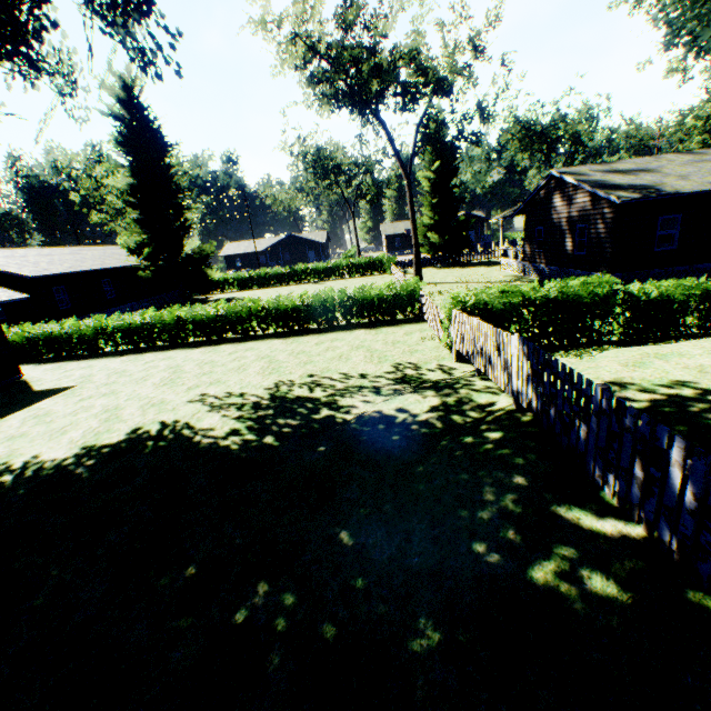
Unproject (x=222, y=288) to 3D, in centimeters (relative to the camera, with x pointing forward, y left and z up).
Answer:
(4319, 1613, 817)

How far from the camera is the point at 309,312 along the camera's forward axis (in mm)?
18203

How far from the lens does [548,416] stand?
215 inches

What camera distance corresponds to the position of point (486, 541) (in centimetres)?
389

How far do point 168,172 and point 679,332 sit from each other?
1515 inches

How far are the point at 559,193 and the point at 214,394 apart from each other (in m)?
22.4

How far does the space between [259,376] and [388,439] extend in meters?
7.22

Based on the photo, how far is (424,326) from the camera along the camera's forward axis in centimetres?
1677

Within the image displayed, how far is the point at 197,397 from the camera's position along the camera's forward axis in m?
11.6

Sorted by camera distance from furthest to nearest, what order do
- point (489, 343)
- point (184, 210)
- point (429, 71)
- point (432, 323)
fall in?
point (184, 210) → point (429, 71) → point (432, 323) → point (489, 343)

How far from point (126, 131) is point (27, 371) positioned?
26002 mm

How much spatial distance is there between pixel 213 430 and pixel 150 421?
95.8 inches

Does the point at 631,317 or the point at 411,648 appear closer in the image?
the point at 411,648

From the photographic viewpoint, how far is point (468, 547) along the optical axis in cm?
390

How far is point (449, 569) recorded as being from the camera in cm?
371

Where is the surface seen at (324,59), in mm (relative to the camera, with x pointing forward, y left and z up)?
(25234, 2169, 21016)

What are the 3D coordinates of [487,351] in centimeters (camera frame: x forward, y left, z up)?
(809, -300, 9)

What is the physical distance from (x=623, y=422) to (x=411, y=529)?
2.68 metres

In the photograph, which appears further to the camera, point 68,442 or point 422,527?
point 68,442

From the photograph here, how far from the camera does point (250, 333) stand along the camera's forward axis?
19688 millimetres

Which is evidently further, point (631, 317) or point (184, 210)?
point (184, 210)

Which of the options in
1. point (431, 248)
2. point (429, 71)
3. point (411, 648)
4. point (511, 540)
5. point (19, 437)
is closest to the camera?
point (411, 648)

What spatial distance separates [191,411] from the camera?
34.6 feet
